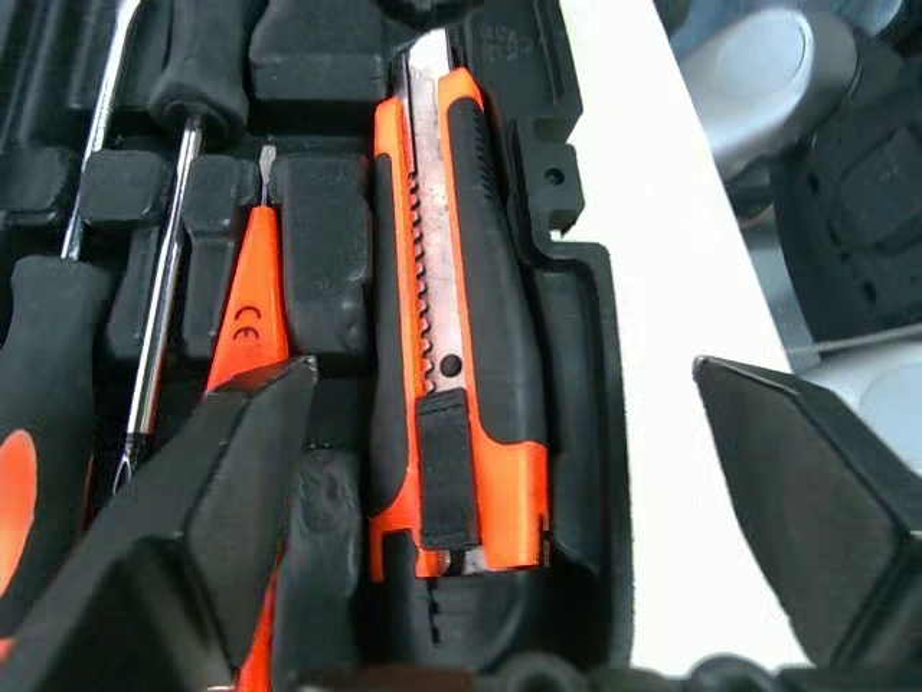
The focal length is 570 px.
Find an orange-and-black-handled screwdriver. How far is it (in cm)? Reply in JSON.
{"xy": [458, 447], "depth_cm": 10.9}
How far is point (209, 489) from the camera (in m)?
0.06
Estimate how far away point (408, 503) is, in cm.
11.0
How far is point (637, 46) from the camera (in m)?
0.19
